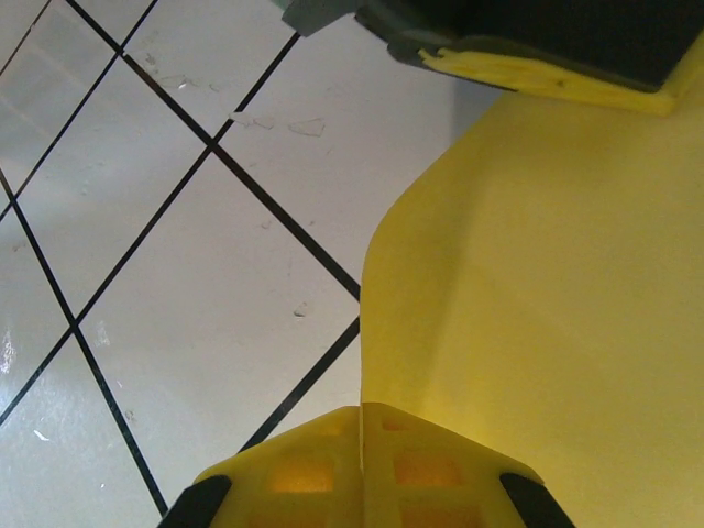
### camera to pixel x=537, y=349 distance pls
Approximately 10.6 centimeters.

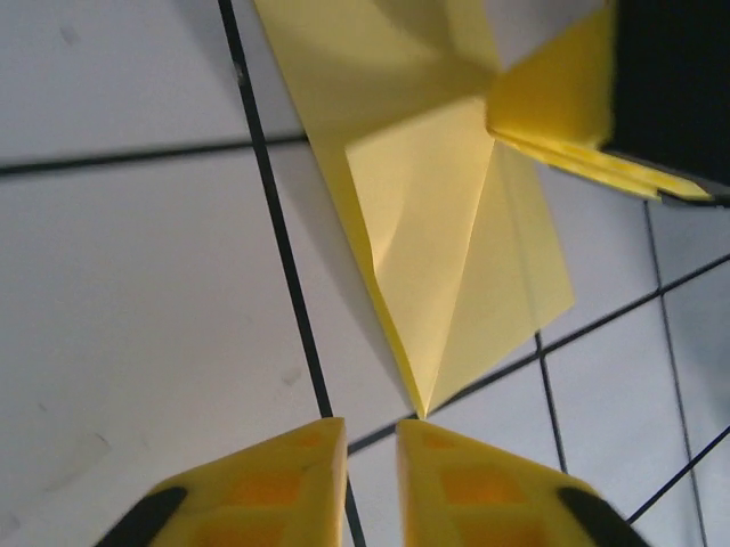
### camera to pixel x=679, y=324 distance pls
Approximately 24.9 centimeters.

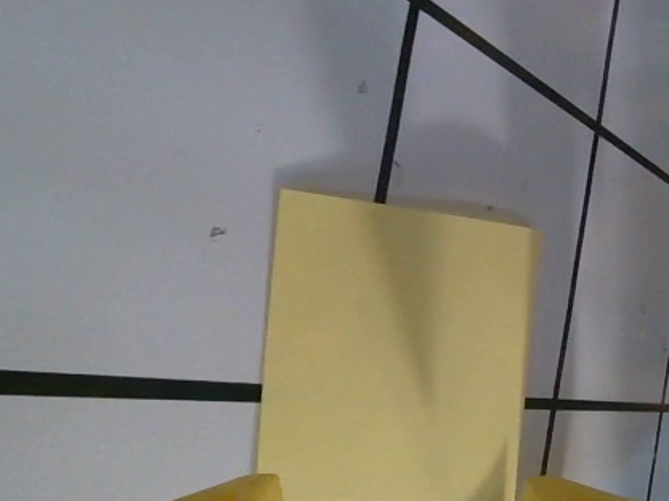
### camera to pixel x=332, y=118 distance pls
Approximately 14.4 centimeters.

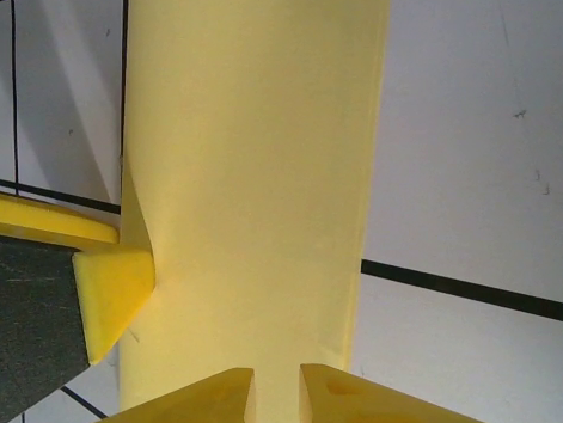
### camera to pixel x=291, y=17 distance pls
Approximately 13.6 centimeters.

